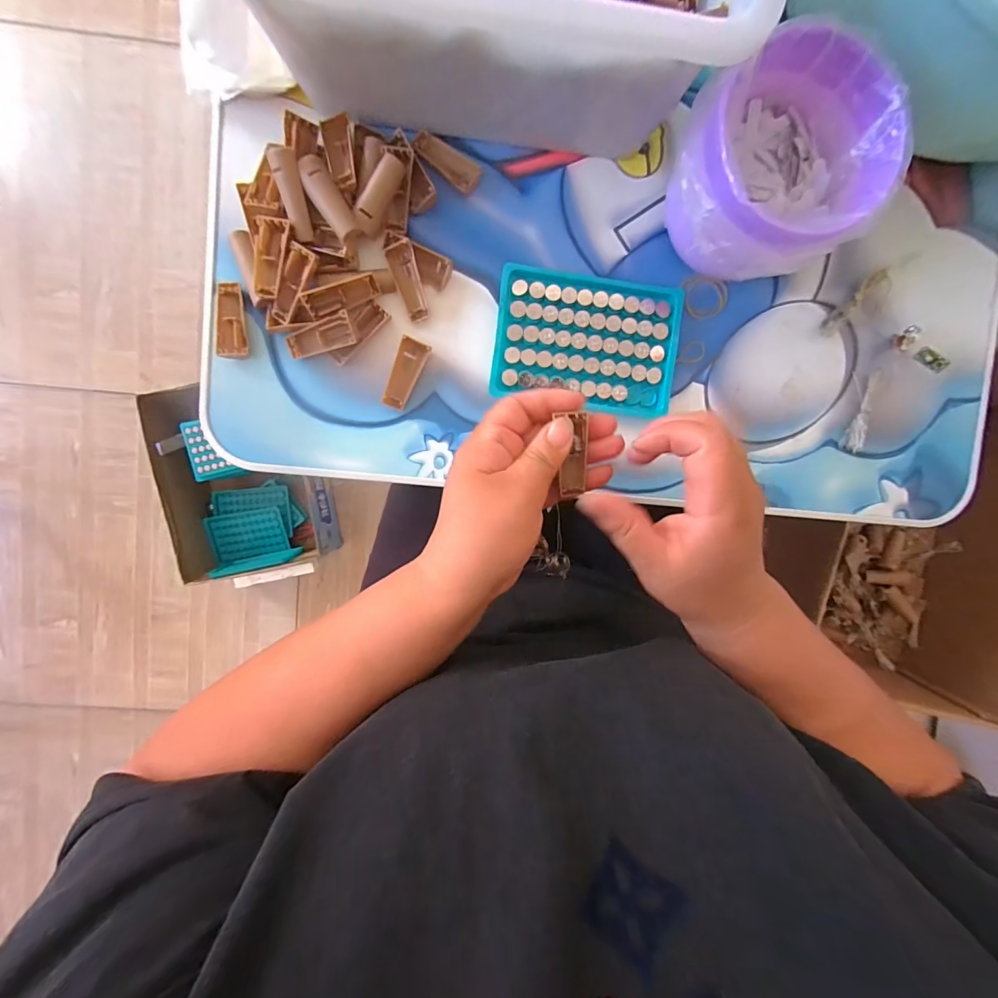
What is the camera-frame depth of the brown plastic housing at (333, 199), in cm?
28.5
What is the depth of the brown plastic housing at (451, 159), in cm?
30.2
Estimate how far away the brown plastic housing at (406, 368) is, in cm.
30.9
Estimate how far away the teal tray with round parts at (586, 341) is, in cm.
31.3
